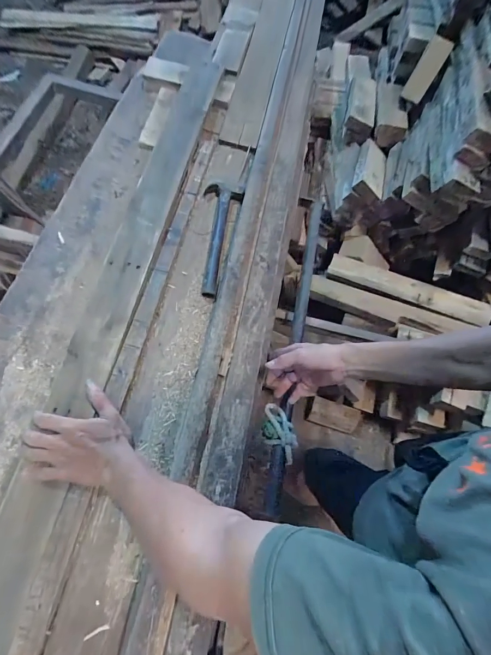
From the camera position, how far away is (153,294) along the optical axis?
594 millimetres

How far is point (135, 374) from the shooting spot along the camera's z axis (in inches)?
21.48

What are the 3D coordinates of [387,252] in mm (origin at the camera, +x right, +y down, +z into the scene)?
(514, -272, 1194)

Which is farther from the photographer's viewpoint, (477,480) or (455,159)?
(455,159)

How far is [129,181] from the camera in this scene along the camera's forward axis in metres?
0.764

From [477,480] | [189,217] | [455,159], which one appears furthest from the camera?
[455,159]

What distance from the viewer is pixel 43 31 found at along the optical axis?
1996 mm

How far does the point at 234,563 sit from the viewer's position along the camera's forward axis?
0.268m

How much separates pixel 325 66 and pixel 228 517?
2372 millimetres

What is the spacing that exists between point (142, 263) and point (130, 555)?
452 millimetres

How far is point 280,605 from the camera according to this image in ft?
0.684

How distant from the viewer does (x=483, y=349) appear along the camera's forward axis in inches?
17.36

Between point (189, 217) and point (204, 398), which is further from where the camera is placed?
point (189, 217)

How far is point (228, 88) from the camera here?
832 millimetres

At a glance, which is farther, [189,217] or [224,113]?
[224,113]

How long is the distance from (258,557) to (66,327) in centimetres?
52.5

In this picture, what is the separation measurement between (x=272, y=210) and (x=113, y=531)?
2.093 feet

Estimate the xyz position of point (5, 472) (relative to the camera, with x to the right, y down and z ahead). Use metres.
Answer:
(-0.366, 0.222, 0.501)

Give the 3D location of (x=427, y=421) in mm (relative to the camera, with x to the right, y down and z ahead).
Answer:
(624, 321, 1128)

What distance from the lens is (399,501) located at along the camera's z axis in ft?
1.733

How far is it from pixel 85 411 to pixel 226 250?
1.295 feet

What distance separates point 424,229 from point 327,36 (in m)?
1.953

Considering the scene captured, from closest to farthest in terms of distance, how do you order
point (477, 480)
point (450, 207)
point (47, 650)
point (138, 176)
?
1. point (477, 480)
2. point (47, 650)
3. point (138, 176)
4. point (450, 207)
